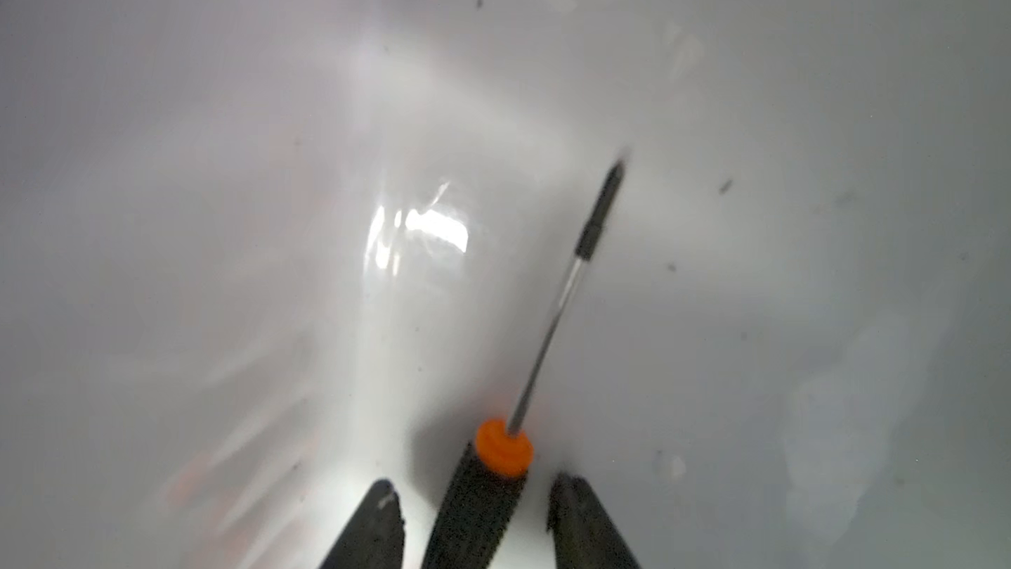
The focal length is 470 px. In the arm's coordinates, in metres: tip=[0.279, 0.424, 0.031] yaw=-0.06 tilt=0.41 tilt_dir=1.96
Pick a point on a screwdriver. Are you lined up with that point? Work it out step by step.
Screwdriver: at (473, 552)
Going straight down, the gripper lands at: (476, 513)
Error right in the image ≈ -0.001 m
Error up in the image ≈ -0.008 m
Image right, in the arm's axes = (cos(yaw), sin(yaw)) = (cos(-0.06), sin(-0.06)) = (0.998, -0.060)
Image up, in the arm's axes = (-sin(yaw), cos(yaw)) = (0.060, 0.998)
Move = error right × image right + error up × image up = -0.001 × (0.998, -0.060) + (-0.008) × (0.060, 0.998) = (-0.001, -0.008) m
Goal = tip + move = (0.279, 0.424) + (-0.001, -0.008) = (0.278, 0.416) m
Distance to move = √((-0.001)² + (-0.008)²) = 0.008 m
Lined up (within 0.02 m)? 0.008 < 0.02, so yes
